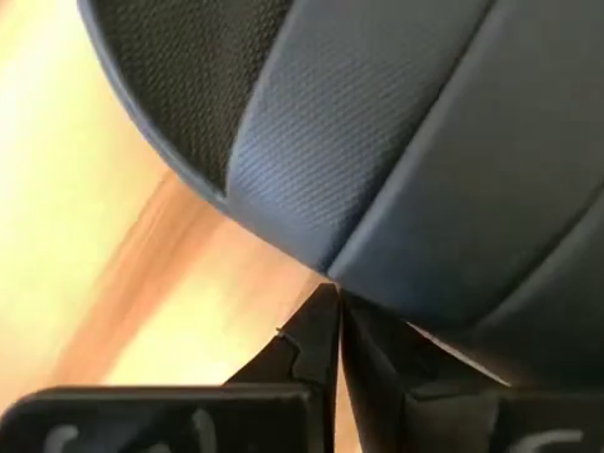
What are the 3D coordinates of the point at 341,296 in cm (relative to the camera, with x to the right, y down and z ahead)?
(0.9, 1.7, 9.6)

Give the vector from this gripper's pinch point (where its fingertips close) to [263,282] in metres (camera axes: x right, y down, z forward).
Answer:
(-0.021, -0.005, 0.003)

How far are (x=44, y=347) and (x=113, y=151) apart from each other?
5.9 cm

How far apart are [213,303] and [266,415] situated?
0.265 feet

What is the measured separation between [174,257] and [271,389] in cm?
8.1

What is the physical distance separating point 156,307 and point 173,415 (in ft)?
0.272

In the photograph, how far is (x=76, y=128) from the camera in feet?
0.334

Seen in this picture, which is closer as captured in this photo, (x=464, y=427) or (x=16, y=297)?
(x=464, y=427)

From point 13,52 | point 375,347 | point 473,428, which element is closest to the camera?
point 473,428

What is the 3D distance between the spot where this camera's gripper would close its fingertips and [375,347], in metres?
0.039

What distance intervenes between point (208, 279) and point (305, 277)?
0.026 meters

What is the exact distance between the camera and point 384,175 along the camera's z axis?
81 mm

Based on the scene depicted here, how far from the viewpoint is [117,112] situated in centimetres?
10.1

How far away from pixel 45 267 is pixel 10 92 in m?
0.045

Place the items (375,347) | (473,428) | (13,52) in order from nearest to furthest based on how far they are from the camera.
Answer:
(473,428) < (375,347) < (13,52)

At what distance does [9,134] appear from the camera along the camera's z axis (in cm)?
10.1

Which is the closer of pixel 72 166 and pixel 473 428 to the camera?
pixel 473 428

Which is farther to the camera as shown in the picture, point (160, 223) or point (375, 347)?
point (160, 223)

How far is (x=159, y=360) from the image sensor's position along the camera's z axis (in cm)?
11.5

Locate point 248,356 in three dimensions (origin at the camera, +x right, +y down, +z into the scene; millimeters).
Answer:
(-15, 37, 116)

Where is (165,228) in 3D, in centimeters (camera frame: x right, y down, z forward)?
(-3.6, 0.1, 10.8)

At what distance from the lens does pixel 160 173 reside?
0.105 metres

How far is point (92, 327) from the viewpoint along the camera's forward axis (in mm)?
112

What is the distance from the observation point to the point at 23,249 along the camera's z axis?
0.351ft

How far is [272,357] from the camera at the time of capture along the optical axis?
0.066 meters
